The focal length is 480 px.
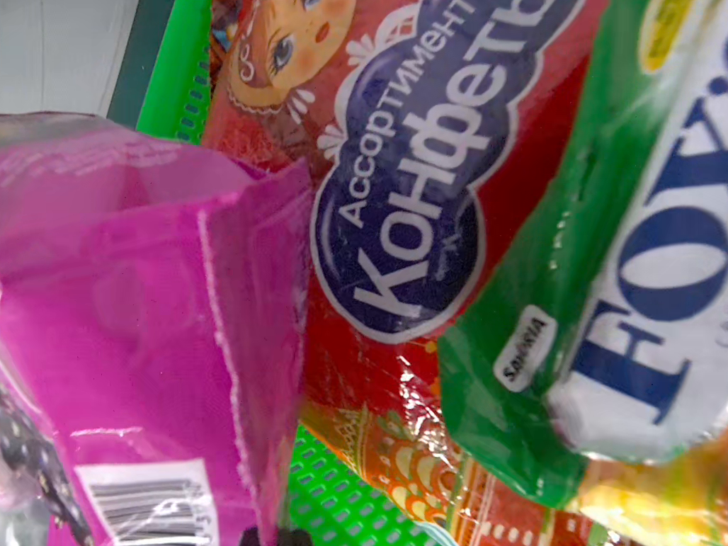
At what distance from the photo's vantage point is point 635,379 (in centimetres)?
11.9

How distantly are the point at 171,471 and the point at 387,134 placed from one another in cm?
12.1

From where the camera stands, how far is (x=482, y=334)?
14.2cm

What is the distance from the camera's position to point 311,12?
0.604 ft

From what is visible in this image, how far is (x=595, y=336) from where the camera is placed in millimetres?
124

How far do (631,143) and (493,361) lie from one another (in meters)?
0.057

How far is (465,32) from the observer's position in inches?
6.27

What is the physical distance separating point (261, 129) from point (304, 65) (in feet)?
0.091

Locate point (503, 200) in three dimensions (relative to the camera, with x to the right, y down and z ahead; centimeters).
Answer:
(3.8, -1.9, 15.2)

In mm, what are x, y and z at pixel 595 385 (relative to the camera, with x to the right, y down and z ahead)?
(50, 24, 123)

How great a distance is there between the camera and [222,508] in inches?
3.32

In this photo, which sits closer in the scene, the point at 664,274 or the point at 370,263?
the point at 664,274

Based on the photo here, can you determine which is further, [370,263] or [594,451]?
[370,263]

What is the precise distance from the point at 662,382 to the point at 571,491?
0.110 feet

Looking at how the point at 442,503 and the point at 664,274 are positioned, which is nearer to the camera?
the point at 664,274

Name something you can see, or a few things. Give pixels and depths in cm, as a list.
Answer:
- blue oval logo (401, 168): 16.3 cm

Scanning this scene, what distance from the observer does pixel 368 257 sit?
0.553 ft

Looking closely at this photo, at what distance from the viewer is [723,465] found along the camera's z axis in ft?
0.381
